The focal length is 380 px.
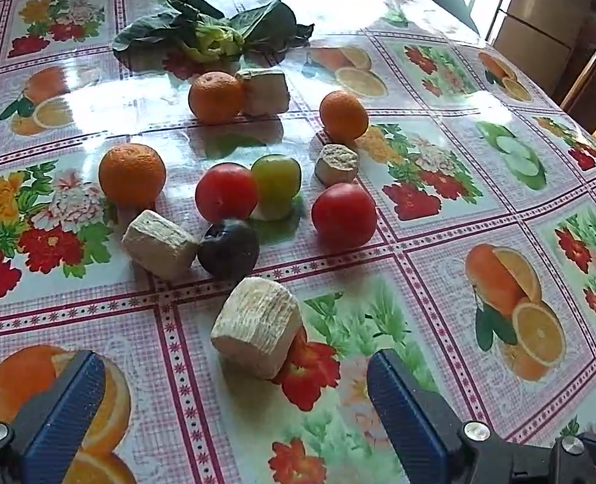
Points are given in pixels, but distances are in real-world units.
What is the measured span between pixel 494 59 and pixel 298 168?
1.332ft

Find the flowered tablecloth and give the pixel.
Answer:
(376, 432)

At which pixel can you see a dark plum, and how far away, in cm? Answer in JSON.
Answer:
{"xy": [228, 249], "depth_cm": 15.8}

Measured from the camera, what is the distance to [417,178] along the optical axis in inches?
9.74

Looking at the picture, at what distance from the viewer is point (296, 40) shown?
32.2cm

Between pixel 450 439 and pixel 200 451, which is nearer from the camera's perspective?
pixel 450 439

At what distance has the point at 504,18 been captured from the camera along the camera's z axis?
1079 mm

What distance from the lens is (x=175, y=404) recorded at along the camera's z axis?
130mm

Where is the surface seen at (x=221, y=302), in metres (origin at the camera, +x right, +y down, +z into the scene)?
(-0.033, 0.027, 0.162)

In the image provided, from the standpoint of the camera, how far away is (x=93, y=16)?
0.277 metres

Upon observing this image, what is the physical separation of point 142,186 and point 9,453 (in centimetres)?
14.1

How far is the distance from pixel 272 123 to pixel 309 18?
0.631ft

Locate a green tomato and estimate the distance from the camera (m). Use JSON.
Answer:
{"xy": [277, 178], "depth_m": 0.191}

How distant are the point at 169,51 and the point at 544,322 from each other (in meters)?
0.348

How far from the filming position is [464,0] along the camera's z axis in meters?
1.241

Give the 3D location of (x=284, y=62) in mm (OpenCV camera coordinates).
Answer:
(-7, -158, 304)

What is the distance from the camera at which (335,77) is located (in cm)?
30.7

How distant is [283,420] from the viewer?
0.445 ft

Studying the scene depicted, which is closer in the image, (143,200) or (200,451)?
(200,451)

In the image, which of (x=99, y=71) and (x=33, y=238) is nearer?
(x=33, y=238)
